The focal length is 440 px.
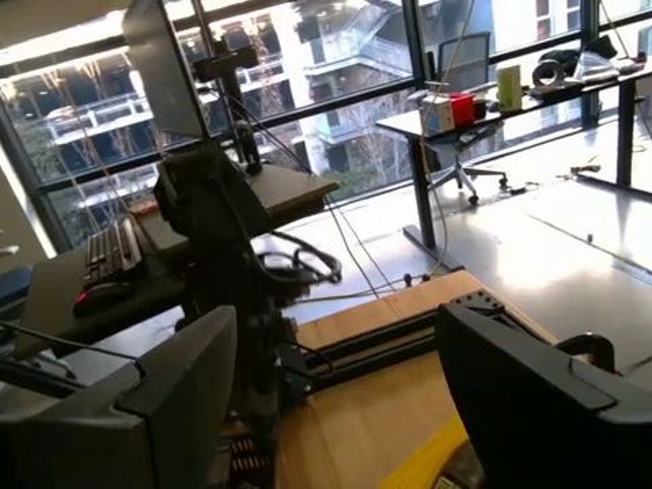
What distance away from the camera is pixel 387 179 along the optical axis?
12.542ft

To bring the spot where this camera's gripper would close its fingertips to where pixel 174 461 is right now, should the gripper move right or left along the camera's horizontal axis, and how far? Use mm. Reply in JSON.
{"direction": "left", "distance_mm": 28}

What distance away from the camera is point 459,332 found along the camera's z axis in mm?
93

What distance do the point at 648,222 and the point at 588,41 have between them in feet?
5.983

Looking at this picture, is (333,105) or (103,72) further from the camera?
(333,105)

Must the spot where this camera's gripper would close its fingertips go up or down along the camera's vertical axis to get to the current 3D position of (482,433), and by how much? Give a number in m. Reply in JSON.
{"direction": "down", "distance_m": 0.018}

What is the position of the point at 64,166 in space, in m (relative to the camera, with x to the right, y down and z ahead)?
(-1.977, -0.591, 3.183)

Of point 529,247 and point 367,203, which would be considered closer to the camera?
point 529,247

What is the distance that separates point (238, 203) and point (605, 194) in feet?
10.614

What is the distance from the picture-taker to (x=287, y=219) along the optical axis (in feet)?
3.587

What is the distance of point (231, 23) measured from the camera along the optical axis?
3.246 m

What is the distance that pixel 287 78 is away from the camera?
135.47 inches

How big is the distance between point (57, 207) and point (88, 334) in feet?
9.528

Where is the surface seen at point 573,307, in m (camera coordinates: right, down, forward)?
(1.122, 0.287, 2.035)

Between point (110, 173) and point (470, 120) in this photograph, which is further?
point (110, 173)

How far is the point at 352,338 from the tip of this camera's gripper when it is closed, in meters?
0.629

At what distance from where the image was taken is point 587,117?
3.889m

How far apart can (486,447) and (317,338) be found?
2.254 ft

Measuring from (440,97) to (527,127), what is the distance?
1.702 m

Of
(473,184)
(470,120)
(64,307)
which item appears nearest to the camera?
(64,307)

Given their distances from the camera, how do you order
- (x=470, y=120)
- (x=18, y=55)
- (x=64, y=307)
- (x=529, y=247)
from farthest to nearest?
1. (x=18, y=55)
2. (x=529, y=247)
3. (x=470, y=120)
4. (x=64, y=307)

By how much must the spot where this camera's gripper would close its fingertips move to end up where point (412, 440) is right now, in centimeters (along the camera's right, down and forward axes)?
(9.9, 21.8, 42.1)

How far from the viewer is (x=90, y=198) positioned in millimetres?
3299

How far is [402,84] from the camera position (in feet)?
11.851

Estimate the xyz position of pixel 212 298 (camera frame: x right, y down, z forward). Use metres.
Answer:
(-0.123, 0.058, 0.467)

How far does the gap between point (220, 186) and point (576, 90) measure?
2.493m

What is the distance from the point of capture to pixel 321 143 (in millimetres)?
3607
